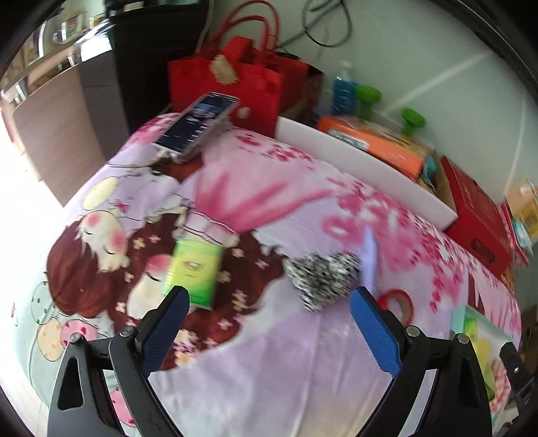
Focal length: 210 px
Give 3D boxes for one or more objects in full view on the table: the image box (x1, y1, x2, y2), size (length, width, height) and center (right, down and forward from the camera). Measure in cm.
black and white cloth: [283, 252, 360, 312]; [6.5, 5.5, 4.9]; [5.0, 5.9, 19.4] cm

